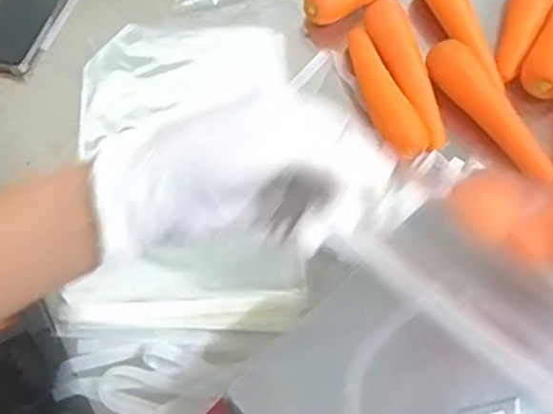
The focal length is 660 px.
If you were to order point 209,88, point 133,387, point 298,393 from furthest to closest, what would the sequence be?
point 209,88 → point 133,387 → point 298,393

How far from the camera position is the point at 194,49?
2.264ft

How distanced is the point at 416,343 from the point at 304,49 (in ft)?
1.218

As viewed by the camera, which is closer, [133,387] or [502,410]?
[502,410]

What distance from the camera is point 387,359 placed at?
1.508ft

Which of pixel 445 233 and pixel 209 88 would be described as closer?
pixel 445 233

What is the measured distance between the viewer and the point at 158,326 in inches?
22.03

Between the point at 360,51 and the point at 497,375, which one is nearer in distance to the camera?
the point at 497,375

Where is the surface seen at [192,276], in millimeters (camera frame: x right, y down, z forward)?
(-74, 60, 582)

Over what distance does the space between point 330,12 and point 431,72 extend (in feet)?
0.415

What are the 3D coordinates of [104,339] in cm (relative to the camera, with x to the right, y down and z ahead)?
(-14.4, 11.0, 55.6)

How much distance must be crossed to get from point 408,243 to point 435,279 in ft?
0.106

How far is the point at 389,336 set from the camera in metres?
0.467

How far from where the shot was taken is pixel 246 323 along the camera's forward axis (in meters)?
0.572

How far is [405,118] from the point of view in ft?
2.174

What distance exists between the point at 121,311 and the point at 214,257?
92 millimetres

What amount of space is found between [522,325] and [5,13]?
0.603 meters

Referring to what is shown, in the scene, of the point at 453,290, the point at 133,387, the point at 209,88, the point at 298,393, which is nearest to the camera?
the point at 298,393

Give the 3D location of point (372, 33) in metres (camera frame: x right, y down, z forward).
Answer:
(0.101, -0.186, 0.707)

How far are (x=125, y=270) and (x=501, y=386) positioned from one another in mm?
305

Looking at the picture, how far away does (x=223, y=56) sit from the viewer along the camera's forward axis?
68.3cm

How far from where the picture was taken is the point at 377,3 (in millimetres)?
720

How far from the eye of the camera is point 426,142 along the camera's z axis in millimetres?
645
